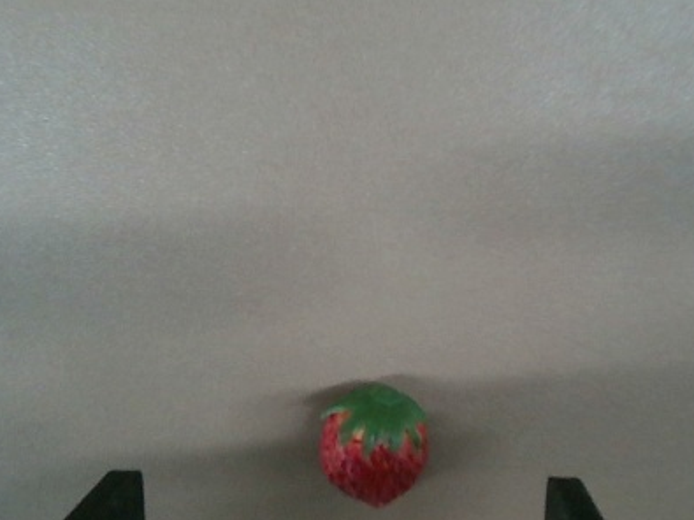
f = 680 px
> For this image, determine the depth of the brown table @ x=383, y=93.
About 19.5cm
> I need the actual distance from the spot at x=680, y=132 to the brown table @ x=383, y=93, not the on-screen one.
About 8.8cm
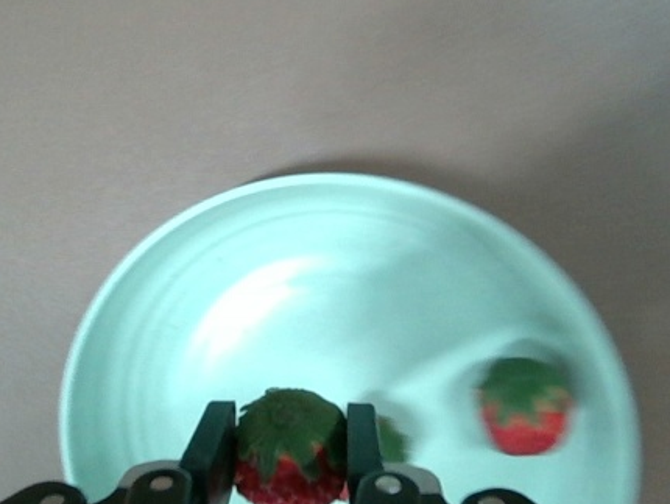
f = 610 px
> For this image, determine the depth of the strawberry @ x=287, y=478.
About 14.6cm
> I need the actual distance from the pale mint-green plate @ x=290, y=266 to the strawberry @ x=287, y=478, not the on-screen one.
About 8.7cm
